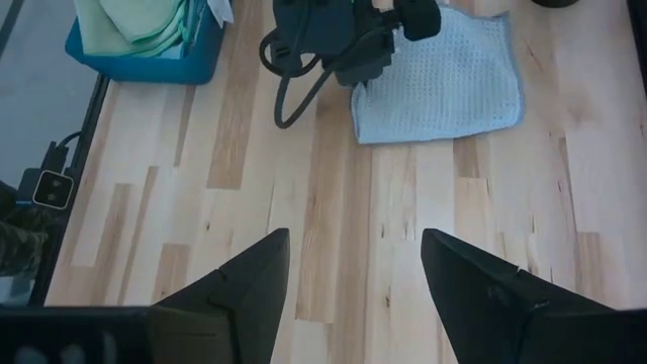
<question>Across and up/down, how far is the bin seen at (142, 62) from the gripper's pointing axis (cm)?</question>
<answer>left: 24.8 cm / up: 5.5 cm</answer>
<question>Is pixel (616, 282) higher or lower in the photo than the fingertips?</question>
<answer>lower</answer>
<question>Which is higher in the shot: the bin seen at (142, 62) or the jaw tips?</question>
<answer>the bin seen at (142, 62)</answer>
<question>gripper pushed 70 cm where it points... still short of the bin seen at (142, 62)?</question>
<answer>no</answer>
